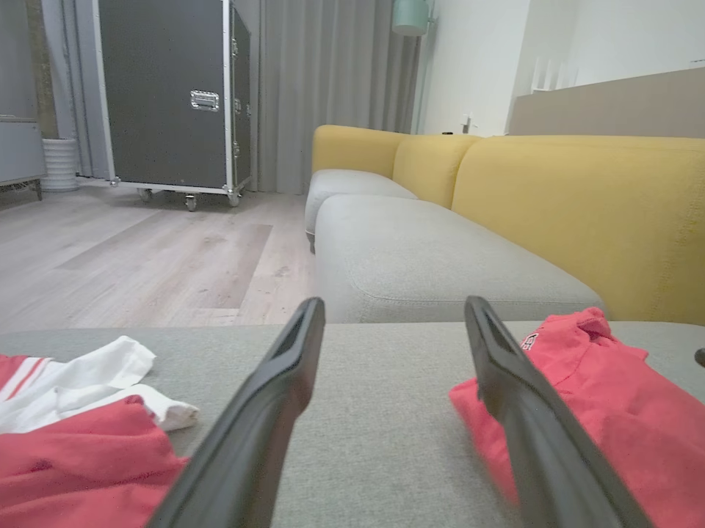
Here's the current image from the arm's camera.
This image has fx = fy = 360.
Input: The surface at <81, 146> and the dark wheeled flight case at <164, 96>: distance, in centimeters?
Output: It comes to 153.5 centimeters.
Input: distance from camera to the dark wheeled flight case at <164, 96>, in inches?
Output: It's roughly 88.2 inches from the lens.
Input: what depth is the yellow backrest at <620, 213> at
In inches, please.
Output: Around 28.6 inches.
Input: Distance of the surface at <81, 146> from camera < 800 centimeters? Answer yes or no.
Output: yes
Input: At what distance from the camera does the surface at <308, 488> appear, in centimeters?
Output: Its depth is about 20.8 centimeters.
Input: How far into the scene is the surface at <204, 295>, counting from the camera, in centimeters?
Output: 132.2 centimeters.
